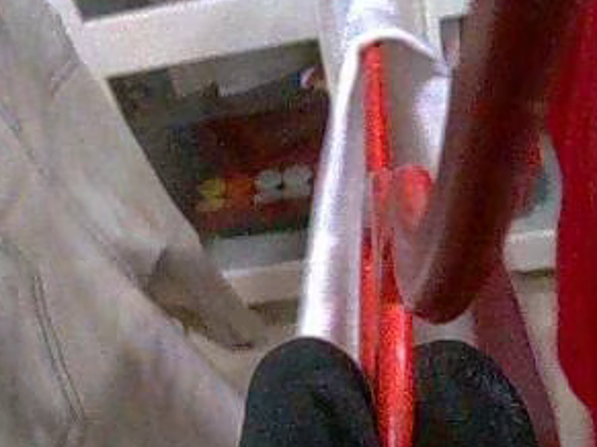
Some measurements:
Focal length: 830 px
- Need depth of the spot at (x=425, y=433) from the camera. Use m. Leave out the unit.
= 0.071
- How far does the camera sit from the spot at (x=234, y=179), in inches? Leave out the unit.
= 45.6
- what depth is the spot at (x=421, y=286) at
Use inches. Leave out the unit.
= 2.5
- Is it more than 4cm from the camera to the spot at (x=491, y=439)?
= yes
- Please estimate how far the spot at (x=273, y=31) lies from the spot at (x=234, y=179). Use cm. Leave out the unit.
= 31.2
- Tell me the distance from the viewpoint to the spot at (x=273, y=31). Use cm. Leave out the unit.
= 88.5
